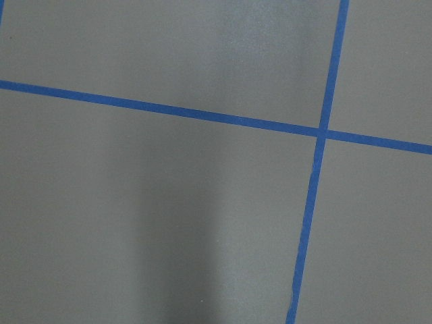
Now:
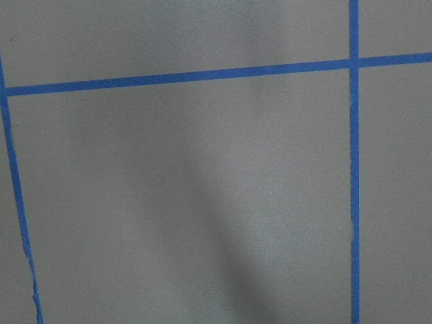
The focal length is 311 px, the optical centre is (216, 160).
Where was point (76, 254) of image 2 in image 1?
[9, 256]
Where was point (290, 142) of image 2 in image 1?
[247, 194]
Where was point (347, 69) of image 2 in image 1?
[315, 138]
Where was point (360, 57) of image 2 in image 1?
[329, 128]
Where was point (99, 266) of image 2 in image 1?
[28, 275]
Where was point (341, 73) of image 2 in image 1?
[309, 140]
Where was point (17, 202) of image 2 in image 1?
out of view
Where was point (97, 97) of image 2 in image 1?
[74, 107]
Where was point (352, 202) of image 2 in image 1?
[297, 269]
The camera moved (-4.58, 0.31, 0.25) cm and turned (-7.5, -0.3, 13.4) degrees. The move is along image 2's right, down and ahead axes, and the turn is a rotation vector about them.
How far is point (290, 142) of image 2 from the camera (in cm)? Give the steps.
Match in image 1: (247, 194)
Lens distortion: small
Corrected for the turn = (247, 194) rotated by (7.5, 0.3, -13.4) degrees = (251, 145)
Disparity in x = 251 - 290 = -39 px
Pixels from centre = 251 - 216 = 35 px
Depth = (focal length * move right - pixels from centre * move ahead) / disparity = (311 * (-4.58) - 35 * 0.25) / (-39) = (-1424.38 - 8.75) / (-39) = -1433.13 / (-39) = 36.7 cm
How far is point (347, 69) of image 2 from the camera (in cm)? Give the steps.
Match in image 1: (315, 138)
Lens distortion: small
Corrected for the turn = (315, 138) rotated by (7.5, 0.3, -13.4) degrees = (306, 73)
Disparity in x = 306 - 347 = -41 px
Pixels from centre = 306 - 216 = 90 px
Depth = (focal length * move right - pixels from centre * move ahead) / disparity = (311 * (-4.58) - 90 * 0.25) / (-41) = (-1424.38 - 22.5) / (-41) = -1446.88 / (-41) = 35.3 cm
